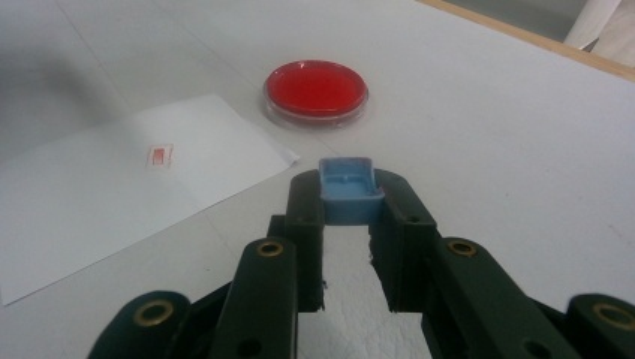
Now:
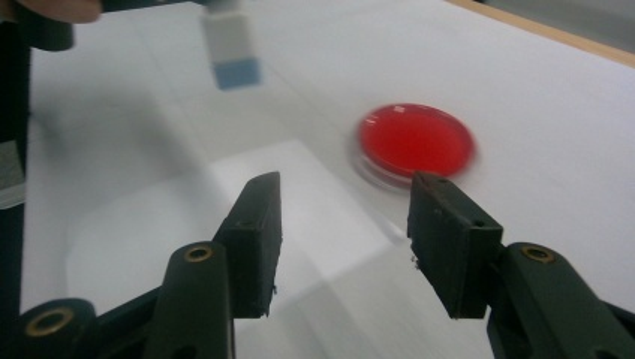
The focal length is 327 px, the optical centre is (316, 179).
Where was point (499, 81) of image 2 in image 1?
[398, 45]
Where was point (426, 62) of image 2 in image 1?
[337, 29]
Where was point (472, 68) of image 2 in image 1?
[377, 34]
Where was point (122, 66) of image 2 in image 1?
[35, 30]
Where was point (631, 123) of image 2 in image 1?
[494, 76]
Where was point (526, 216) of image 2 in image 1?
[402, 143]
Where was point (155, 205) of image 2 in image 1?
[75, 148]
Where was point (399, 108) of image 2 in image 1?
[303, 64]
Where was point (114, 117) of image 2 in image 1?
[29, 76]
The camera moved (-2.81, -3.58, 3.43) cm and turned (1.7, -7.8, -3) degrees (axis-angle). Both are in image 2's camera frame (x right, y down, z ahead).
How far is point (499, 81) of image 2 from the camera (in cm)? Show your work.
Match in image 1: (398, 45)
Lens distortion: small
Corrected for the turn = (398, 45) rotated by (-1.7, 7.8, 3) degrees = (453, 56)
Disparity in x = 453 − 499 = -46 px
Pixels from centre = 453 − 316 = 137 px
Depth = (focal length × move right − pixels from centre × move ahead) / disparity = (327 × (-2.81) − 137 × 3.43) / (-46) = (-918.87 − 469.91) / (-46) = -1388.78 / (-46) = 30.2 cm
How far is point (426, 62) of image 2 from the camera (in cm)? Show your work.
Match in image 1: (337, 29)
Lens distortion: small
Corrected for the turn = (337, 29) rotated by (-1.7, 7.8, 3) degrees = (389, 40)
Disparity in x = 389 − 426 = -37 px
Pixels from centre = 389 − 316 = 73 px
Depth = (focal length × move right − pixels from centre × move ahead) / disparity = (327 × (-2.81) − 73 × 3.43) / (-37) = (-918.87 − 250.39) / (-37) = -1169.26 / (-37) = 31.6 cm
